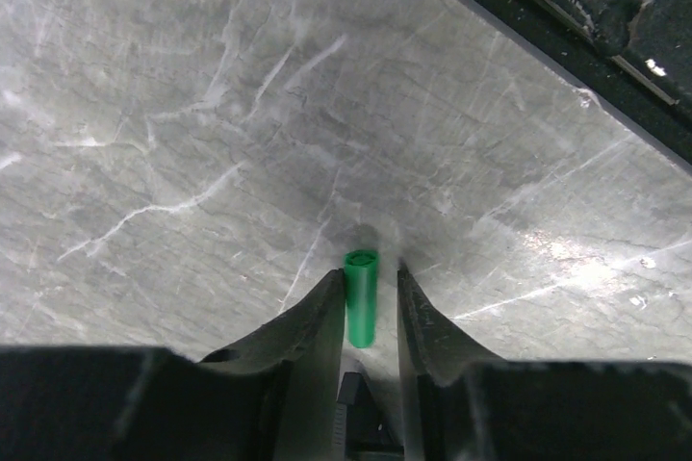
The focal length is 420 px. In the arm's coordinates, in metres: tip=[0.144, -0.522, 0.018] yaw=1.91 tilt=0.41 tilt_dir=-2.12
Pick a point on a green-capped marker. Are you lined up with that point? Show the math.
Green-capped marker: pixel (362, 259)
Where the gripper would land: (373, 281)
Offset right in the picture ≈ -0.004 m
Offset up in the picture ≈ 0.009 m
Picture right, in the arm's axes = (cos(yaw), sin(yaw)) = (cos(1.91), sin(1.91)) = (-0.333, 0.943)
Picture up, in the arm's axes = (-sin(yaw), cos(yaw)) = (-0.943, -0.333)
Move = offset right * picture right + offset up * picture up = -0.004 * (-0.333, 0.943) + 0.009 * (-0.943, -0.333) = (-0.007, -0.007) m
New position = tip + move = (0.144, -0.522) + (-0.007, -0.007) = (0.137, -0.529) m
Distance to move = sqrt((-0.007)^2 + (-0.007)^2) = 0.010 m
Lined up (within 0.02 m)? 0.010 < 0.02, so yes
